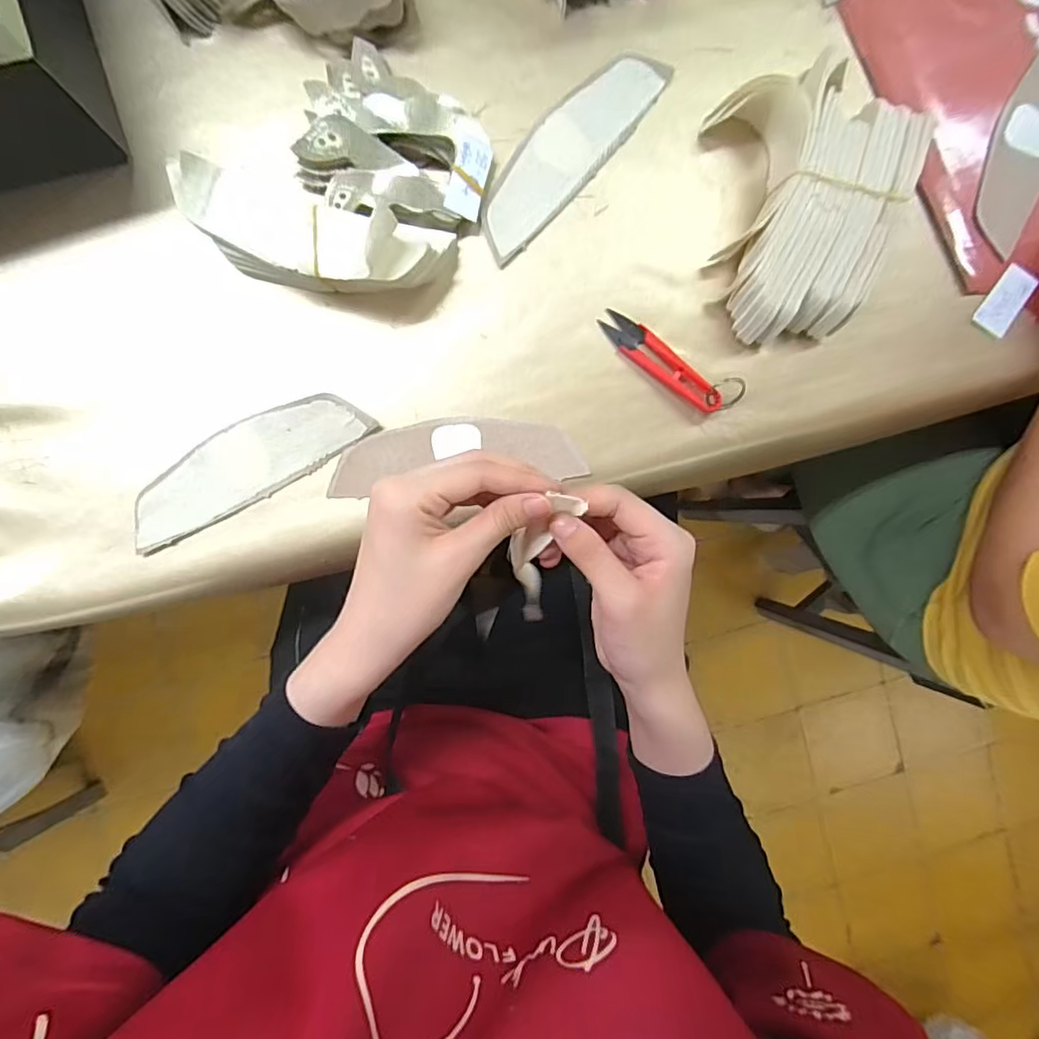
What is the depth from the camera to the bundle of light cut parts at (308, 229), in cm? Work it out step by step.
Edge pixels: (166, 174), (457, 258)
True span across the line of sight ≈ 19.1 cm
Span in the image = √((457 − 166)² + (258 − 174)²) = 303 px
Focal length ≈ 570 px
Distance from the camera = focal length × true span / span in the image = 570 × 19.1 / 303 = 35.9 cm
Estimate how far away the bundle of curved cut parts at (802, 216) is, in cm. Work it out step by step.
Edge pixels: (824, 52), (822, 339)
True span across the line of sight ≈ 19.8 cm
Span in the image = √((824 − 822)² + (339 − 52)²) = 287 px
Distance from the camera = focal length × true span / span in the image = 570 × 19.8 / 287 = 39.3 cm
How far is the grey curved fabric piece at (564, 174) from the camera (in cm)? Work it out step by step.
Edge pixels: (667, 66), (492, 255)
True span across the line of sight ≈ 18.1 cm
Span in the image = √((667 − 492)² + (255 − 66)²) = 258 px
Distance from the camera = focal length × true span / span in the image = 570 × 18.1 / 258 = 40.0 cm
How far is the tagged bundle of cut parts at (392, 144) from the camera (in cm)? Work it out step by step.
Edge pixels: (305, 114), (493, 152)
True span across the line of sight ≈ 12.8 cm
Span in the image = √((493 − 305)² + (152 − 114)²) = 192 px
Distance from the camera = focal length × true span / span in the image = 570 × 12.8 / 192 = 38.0 cm
